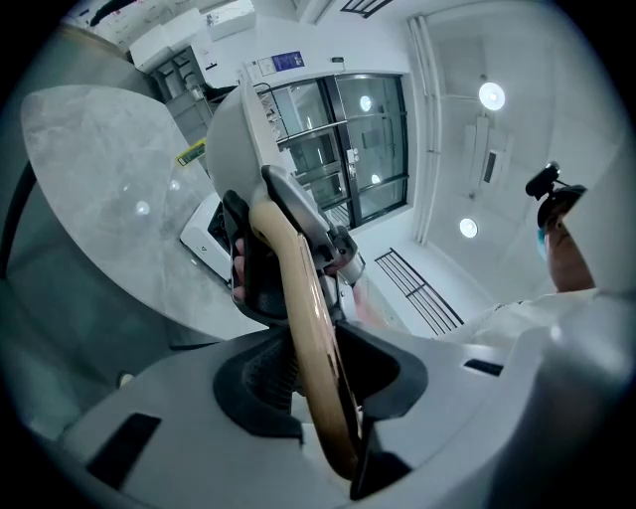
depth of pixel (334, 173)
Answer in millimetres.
about 3062 mm
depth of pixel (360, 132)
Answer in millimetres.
about 2703 mm
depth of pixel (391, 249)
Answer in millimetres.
about 4576 mm
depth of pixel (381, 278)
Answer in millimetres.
about 4049 mm
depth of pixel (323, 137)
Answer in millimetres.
about 2553 mm
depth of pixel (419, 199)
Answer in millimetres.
about 3780 mm
